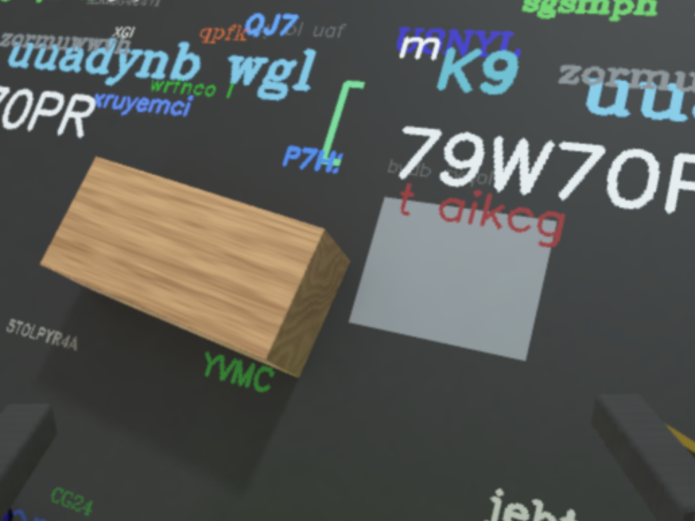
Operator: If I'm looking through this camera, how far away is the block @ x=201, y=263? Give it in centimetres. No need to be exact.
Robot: 27 cm
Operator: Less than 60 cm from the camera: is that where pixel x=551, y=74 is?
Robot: Yep
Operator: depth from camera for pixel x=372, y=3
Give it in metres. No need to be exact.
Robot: 0.34 m
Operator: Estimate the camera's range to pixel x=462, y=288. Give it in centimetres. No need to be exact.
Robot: 28 cm
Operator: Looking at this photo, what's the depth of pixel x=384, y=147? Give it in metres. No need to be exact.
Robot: 0.31 m
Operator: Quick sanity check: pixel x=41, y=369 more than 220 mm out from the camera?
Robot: Yep
